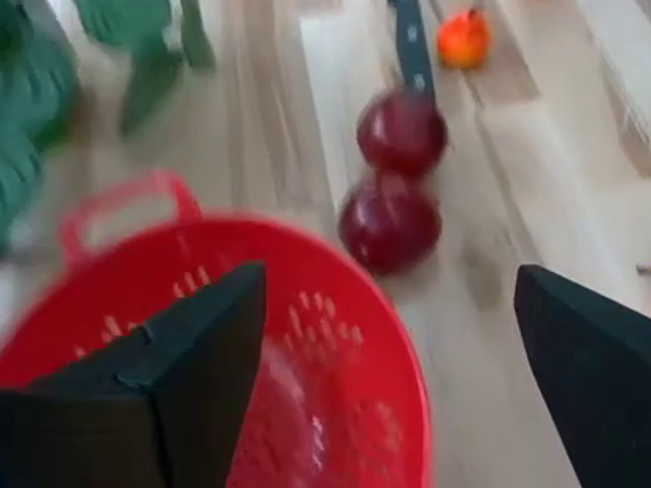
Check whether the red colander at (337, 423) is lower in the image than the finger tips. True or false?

True

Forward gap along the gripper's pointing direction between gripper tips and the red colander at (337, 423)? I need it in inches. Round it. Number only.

3

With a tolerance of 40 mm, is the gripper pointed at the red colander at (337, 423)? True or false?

False

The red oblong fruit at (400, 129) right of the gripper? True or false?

True

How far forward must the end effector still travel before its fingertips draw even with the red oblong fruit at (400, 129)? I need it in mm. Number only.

152

